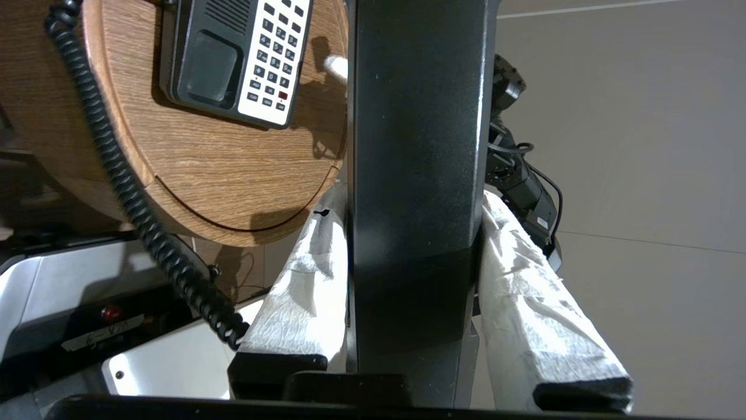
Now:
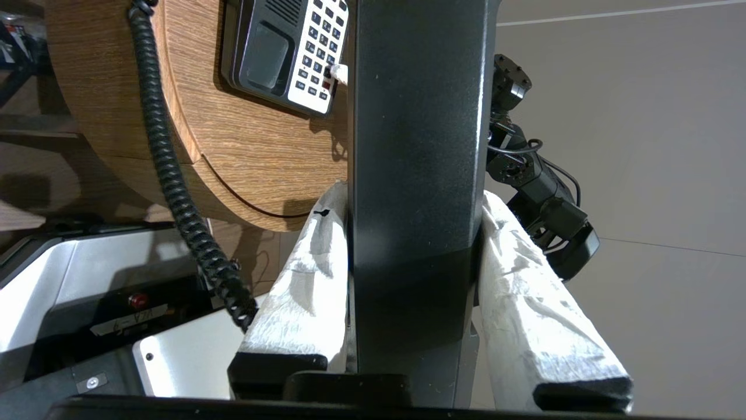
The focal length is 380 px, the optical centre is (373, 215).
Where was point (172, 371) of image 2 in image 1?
[142, 389]
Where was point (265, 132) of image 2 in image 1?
[226, 147]
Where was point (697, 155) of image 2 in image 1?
[674, 151]
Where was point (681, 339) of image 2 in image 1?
[658, 333]
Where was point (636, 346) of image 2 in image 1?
[616, 340]
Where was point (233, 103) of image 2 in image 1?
[188, 120]
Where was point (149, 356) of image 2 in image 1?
[119, 374]
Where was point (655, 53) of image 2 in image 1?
[632, 48]
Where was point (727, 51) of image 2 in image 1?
[701, 46]
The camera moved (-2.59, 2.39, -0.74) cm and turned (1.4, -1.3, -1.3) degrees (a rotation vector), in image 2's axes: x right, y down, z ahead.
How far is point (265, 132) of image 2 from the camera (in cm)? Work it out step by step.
In image 1: (226, 147)
Lens distortion: small
With the camera's turn undone = (226, 147) rotated by (-1.4, 1.3, 1.3) degrees = (238, 154)
Parallax in x = 238 - 265 = -27 px
Pixels from centre = 238 - 373 = -135 px
Depth = (focal length × move right - pixels from centre × move ahead) / parallax = (380 × (-2.59) - (-135) × (-0.74)) / (-27) = (-984.2 - 99.9) / (-27) = -1084.1 / (-27) = 40.2 cm
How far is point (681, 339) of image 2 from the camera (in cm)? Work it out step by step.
In image 1: (658, 333)
Lens distortion: small
With the camera's turn undone = (658, 333) rotated by (-1.4, 1.3, 1.3) degrees = (671, 352)
Parallax in y = 352 - 339 = 13 px
Pixels from centre = 352 - 215 = 137 px
Depth = (focal length × move down - pixels from centre × move ahead) / parallax = (380 × 2.39 - 137 × (-0.74)) / 13 = (908.2 - (-101.38)) / 13 = 1009.58 / 13 = 77.7 cm
